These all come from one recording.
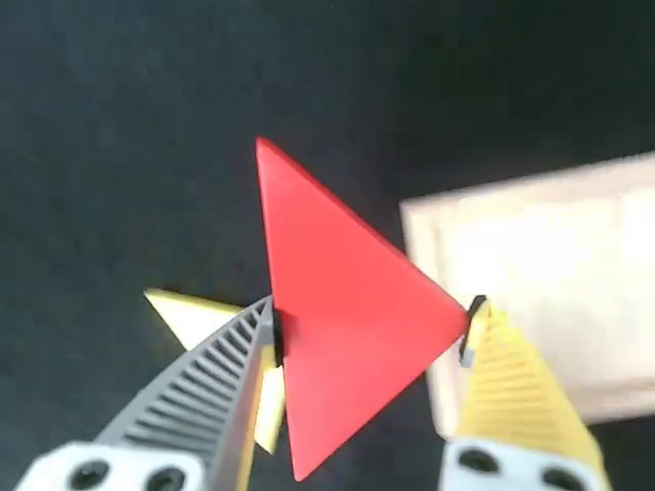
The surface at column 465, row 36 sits 17.5 centimetres from the camera.
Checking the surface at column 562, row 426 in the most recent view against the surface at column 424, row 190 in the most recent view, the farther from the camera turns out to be the surface at column 424, row 190 in the most recent view.
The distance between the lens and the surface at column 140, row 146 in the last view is 19.3 centimetres.
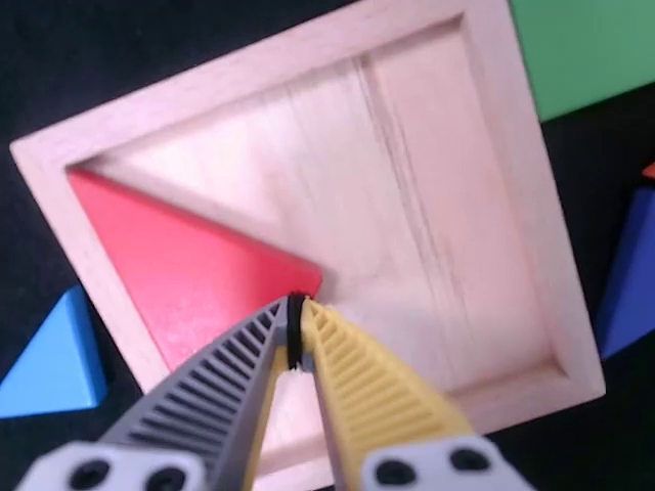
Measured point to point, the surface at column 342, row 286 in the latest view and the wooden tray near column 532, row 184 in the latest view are 5.7 centimetres apart.
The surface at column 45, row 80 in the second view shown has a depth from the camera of 12.1 centimetres.
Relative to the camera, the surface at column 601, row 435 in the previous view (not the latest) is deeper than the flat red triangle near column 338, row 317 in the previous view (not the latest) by 11.0 centimetres.
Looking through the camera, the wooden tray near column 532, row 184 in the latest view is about 12.1 centimetres away.
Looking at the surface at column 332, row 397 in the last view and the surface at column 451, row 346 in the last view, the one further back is the surface at column 451, row 346 in the last view.
